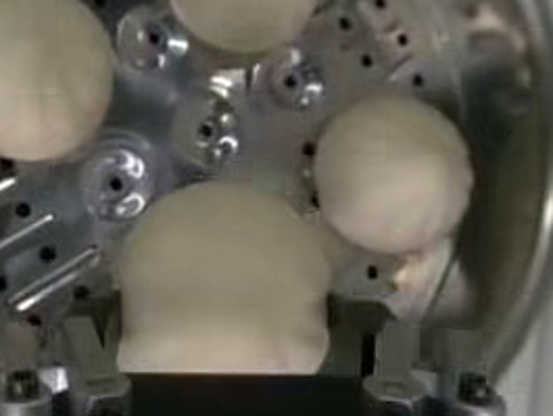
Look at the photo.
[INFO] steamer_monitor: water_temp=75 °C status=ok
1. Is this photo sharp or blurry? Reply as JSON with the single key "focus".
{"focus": "blurry"}
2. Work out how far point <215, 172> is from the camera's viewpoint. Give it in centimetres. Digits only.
32.4
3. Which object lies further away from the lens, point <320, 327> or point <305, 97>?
point <305, 97>
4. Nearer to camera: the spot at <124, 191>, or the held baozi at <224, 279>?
held baozi
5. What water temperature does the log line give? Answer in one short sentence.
The log line gives a water temperature of 75 °C.
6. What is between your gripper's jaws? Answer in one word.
Bun
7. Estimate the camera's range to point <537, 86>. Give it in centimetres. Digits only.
30.4
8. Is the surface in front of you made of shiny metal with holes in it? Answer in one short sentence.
Yes, it is a shiny metal surface with holes in it.
